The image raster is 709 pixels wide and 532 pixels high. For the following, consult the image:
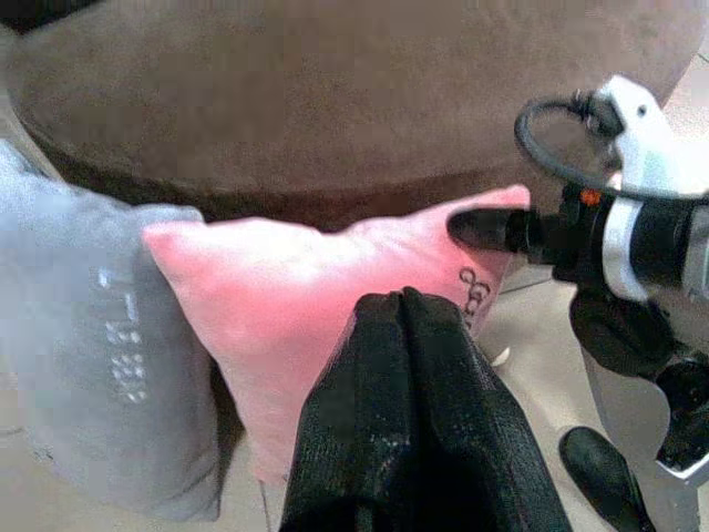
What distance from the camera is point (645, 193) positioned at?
0.22 m

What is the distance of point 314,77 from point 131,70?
157 millimetres

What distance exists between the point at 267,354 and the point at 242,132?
16.6 centimetres

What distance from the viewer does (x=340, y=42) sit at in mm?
364

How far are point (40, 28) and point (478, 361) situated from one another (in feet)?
1.80

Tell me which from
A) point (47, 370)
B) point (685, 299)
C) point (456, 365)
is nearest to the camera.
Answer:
point (456, 365)

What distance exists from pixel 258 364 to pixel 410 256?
136mm

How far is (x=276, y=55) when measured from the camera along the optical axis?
35.9cm

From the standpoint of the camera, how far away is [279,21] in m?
0.38

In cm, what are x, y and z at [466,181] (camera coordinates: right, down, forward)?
(8.4, -7.0, 35.7)

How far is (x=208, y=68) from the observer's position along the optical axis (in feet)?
1.18

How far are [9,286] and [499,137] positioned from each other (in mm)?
395

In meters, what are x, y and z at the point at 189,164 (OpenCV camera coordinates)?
(-0.130, -0.080, 0.341)

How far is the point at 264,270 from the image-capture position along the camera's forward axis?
30.1 cm

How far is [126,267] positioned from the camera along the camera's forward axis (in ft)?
1.04

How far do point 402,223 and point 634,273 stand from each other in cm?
15.2

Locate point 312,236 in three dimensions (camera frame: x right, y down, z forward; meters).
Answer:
(-0.034, -0.023, 0.321)

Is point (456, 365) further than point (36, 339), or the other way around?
point (36, 339)

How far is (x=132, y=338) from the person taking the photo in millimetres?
352

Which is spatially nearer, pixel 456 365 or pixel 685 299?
pixel 456 365

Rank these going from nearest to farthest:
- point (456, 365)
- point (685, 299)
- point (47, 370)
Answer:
1. point (456, 365)
2. point (685, 299)
3. point (47, 370)

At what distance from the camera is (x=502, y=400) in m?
0.07

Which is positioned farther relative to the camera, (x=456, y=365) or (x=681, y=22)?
(x=681, y=22)
